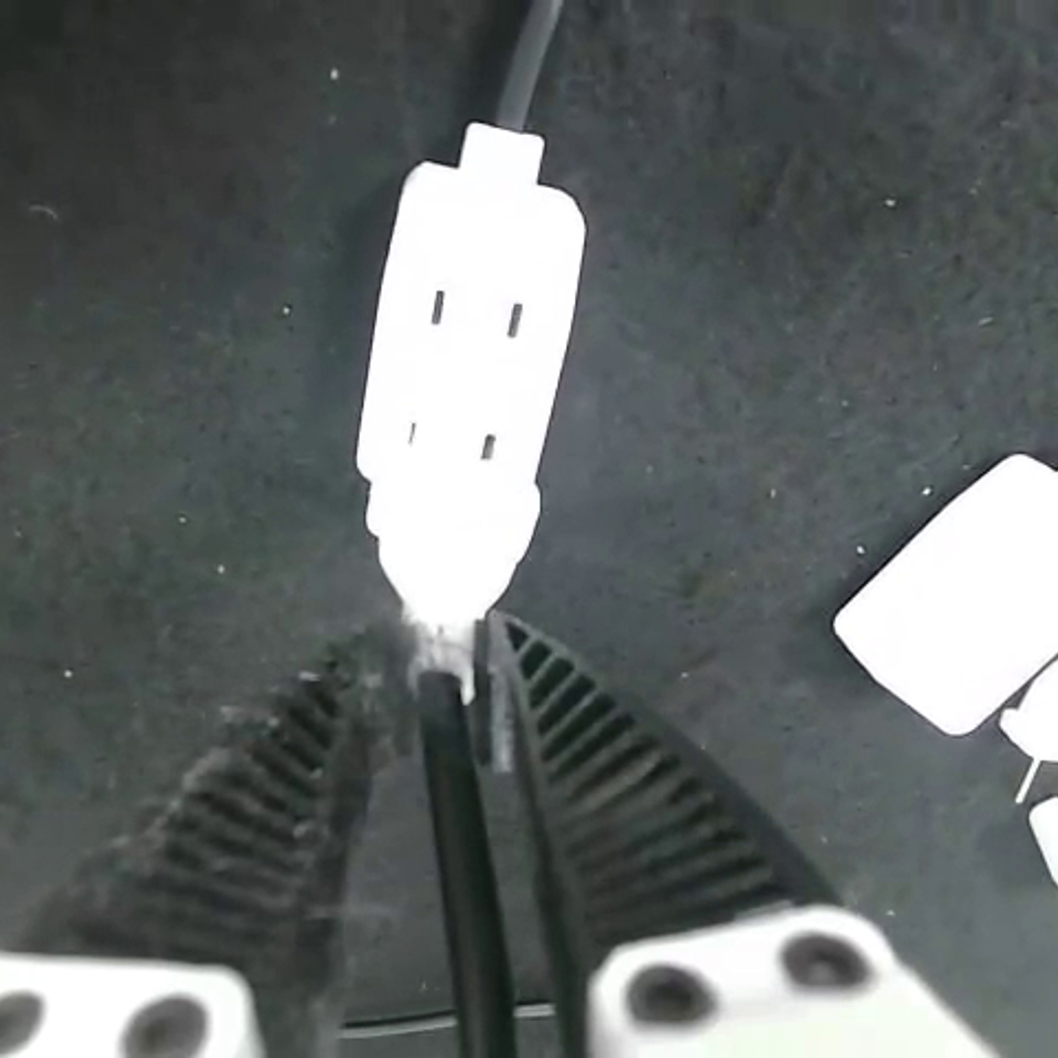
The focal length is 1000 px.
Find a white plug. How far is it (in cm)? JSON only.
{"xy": [481, 281], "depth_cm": 14.9}
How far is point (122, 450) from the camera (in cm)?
17.6
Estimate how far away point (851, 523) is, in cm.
19.7
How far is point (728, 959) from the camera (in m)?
0.076
